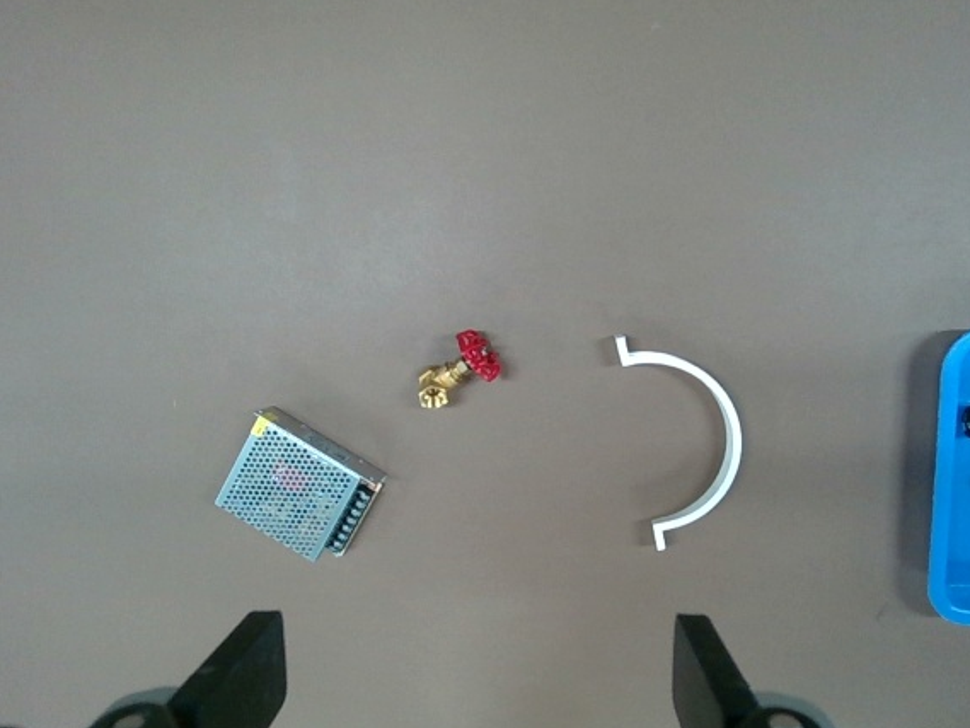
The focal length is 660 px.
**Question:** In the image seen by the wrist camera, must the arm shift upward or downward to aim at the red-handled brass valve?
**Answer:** up

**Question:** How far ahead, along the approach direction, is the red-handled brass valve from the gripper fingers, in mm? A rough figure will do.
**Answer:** 411

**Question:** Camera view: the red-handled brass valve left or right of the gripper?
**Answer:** left

